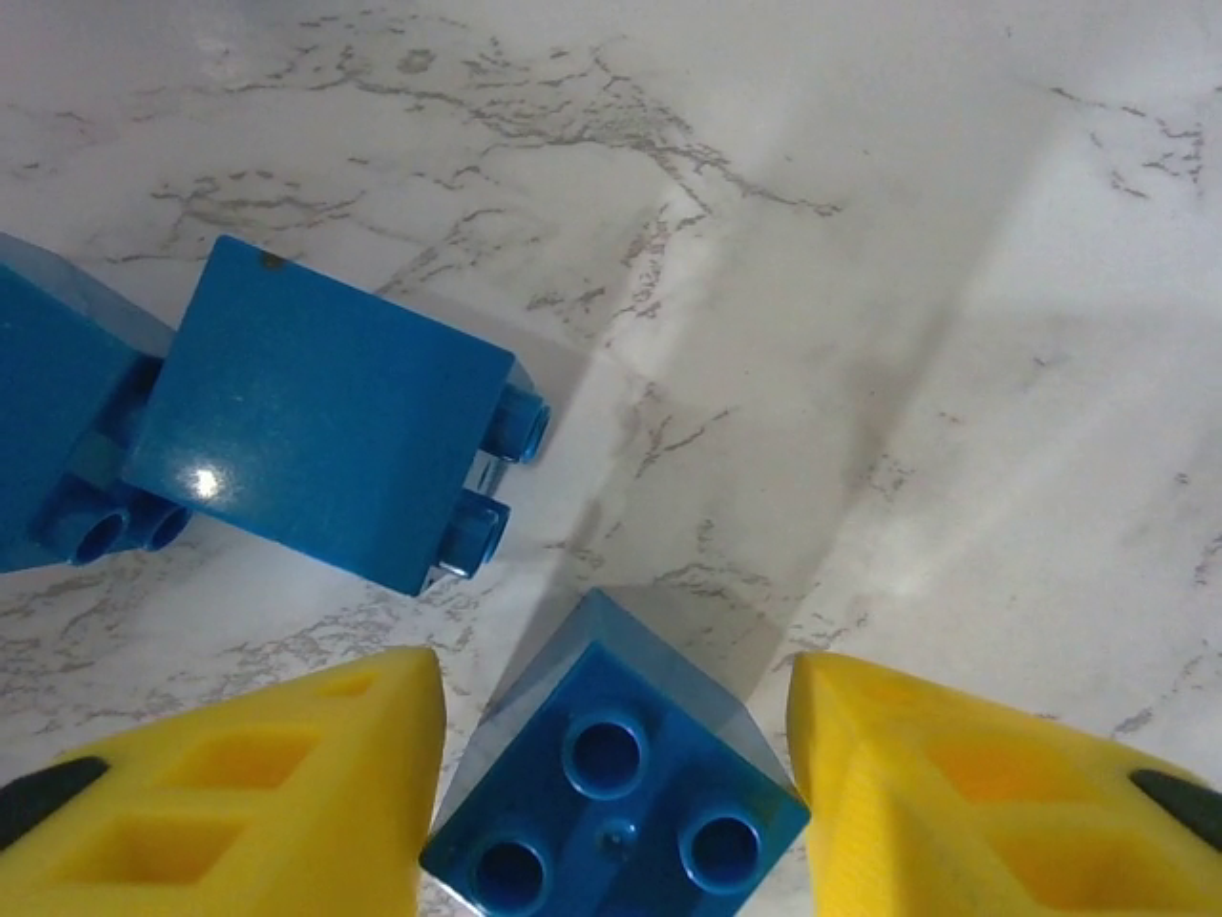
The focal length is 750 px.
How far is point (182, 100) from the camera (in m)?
0.12
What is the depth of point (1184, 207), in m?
0.12
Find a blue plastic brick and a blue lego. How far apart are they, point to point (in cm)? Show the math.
Blue plastic brick: pixel (319, 415), depth ≈ 8.8 cm
Blue lego: pixel (83, 352), depth ≈ 8.8 cm
Offset across the image ≈ 2.9 cm
Depth offset = 8.8 - 8.8 = 0.0 cm
Total distance = sqrt(offset across the image^2 + depth offset^2) = sqrt(2.9^2 + 0.0^2) = 2.9 cm
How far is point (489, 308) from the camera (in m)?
0.12
